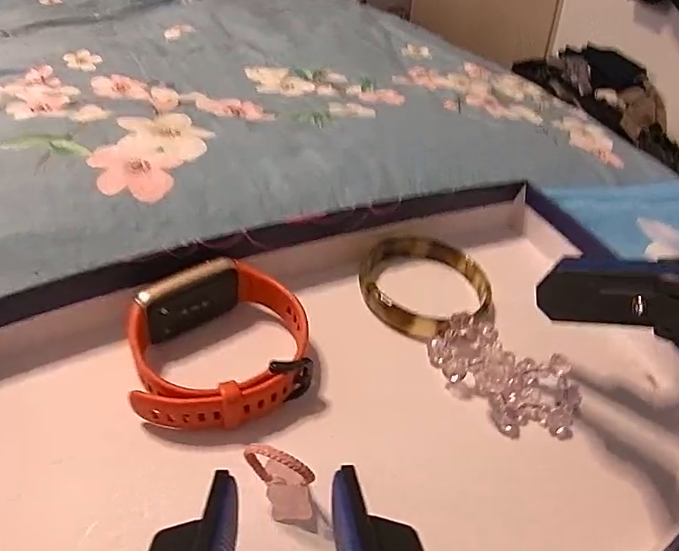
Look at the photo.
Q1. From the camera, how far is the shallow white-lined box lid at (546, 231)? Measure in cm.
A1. 27.7

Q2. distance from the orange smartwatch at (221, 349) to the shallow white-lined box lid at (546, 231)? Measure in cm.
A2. 19.0

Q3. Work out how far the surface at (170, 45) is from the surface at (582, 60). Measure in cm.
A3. 130.5

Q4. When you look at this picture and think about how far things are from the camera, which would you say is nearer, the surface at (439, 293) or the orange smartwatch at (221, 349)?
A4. orange smartwatch at (221, 349)

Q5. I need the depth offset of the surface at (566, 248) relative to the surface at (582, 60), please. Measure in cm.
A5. -121.2

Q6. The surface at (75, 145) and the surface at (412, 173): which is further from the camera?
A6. surface at (412, 173)

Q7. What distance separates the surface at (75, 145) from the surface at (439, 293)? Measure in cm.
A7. 34.6

